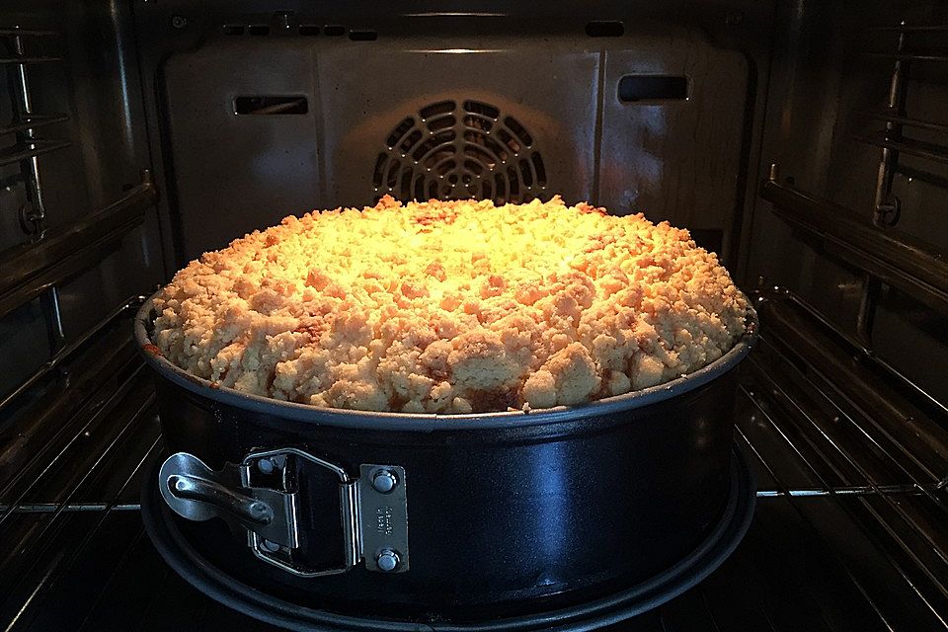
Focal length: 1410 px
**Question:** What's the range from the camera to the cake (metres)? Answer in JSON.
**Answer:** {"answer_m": 0.703}

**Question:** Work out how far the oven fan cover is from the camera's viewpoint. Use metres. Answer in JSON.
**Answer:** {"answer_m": 0.914}

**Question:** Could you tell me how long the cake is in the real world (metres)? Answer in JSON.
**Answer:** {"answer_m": 0.293}

